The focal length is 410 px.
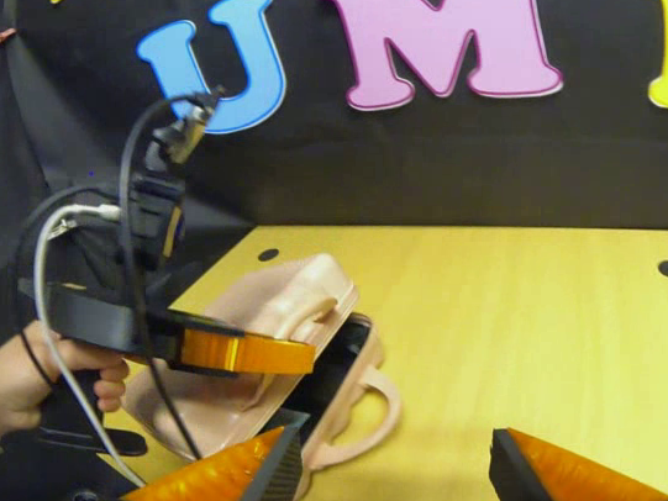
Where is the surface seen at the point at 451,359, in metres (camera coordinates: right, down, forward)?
(0.166, 0.178, 0.529)

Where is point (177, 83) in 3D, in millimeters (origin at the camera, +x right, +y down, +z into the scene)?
(-355, -414, 752)

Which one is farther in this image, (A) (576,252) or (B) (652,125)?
(A) (576,252)

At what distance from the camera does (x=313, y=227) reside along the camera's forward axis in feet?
3.313

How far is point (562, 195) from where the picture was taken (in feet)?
2.215

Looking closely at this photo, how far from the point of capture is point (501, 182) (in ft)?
2.328

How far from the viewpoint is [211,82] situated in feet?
2.408

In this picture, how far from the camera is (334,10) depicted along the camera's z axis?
0.572m

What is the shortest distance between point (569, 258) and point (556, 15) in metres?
0.502

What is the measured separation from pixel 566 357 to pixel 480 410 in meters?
0.155

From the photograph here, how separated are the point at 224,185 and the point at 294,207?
0.645 ft

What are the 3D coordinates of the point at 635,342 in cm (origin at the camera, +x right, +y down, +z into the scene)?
(43.3, 15.0, 43.7)

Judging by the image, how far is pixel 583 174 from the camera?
62.3 centimetres

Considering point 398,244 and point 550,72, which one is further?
point 398,244

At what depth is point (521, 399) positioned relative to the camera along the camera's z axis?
43.2cm

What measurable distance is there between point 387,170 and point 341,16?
1.189 feet

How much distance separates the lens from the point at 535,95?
22.01 inches

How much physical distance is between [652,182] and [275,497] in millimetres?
809

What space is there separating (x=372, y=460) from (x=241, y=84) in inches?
30.36

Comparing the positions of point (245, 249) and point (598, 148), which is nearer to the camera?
point (598, 148)

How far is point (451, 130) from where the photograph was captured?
2.196 ft

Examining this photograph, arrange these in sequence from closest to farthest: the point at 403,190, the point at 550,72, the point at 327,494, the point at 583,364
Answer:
the point at 327,494, the point at 583,364, the point at 550,72, the point at 403,190

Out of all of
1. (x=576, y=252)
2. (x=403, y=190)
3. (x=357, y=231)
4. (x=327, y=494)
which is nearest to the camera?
(x=327, y=494)
